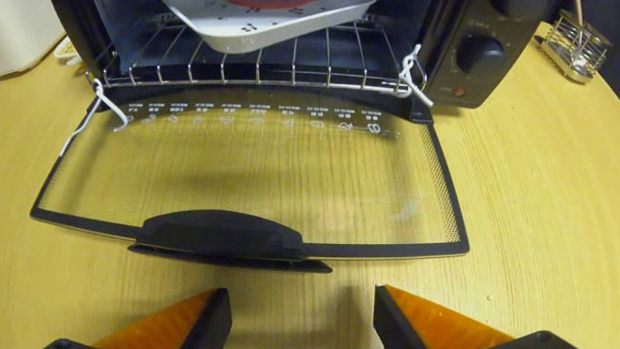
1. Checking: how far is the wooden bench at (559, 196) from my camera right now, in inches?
8.7 in
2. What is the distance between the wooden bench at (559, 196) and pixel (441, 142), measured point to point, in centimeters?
13.9 cm
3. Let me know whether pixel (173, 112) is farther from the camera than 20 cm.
yes
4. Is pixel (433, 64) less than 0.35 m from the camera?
yes
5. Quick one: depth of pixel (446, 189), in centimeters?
21.6 cm
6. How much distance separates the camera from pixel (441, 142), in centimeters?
24.3 cm
